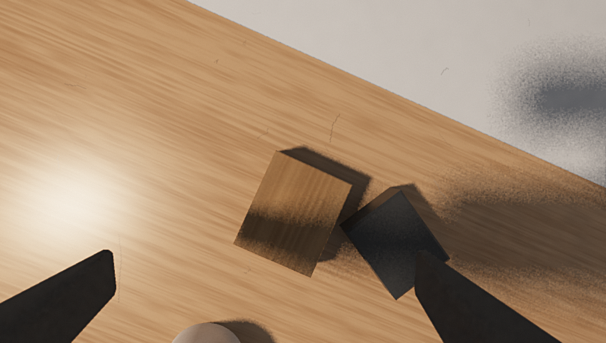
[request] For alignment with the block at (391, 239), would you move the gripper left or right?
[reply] right
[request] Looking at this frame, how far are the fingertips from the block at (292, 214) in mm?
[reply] 62
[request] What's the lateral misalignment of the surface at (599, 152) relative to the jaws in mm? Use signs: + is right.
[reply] 180
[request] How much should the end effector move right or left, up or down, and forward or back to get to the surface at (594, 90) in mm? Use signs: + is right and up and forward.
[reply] 177, 55, 110
